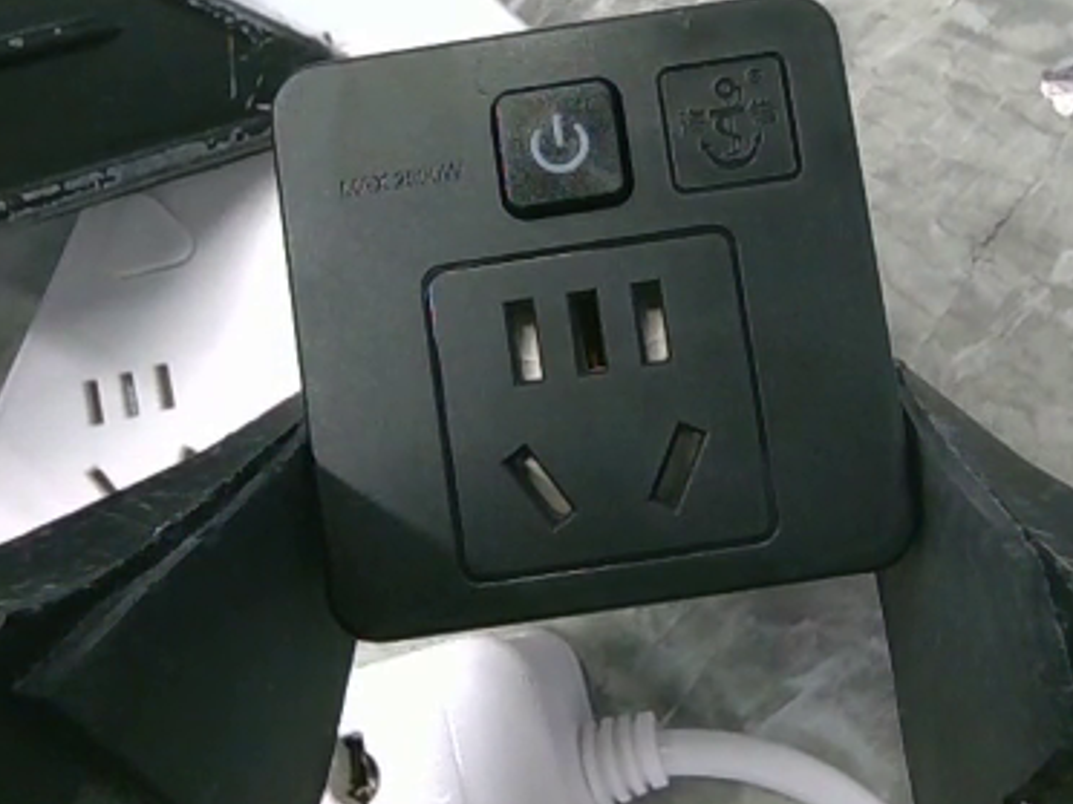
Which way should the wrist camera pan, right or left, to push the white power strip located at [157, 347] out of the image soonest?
right

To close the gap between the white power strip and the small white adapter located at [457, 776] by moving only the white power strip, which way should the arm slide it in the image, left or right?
right

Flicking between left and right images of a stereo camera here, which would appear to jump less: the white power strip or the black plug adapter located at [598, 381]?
the white power strip

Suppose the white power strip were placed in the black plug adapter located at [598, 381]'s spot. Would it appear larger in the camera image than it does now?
yes

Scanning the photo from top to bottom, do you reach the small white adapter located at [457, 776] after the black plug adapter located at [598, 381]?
yes

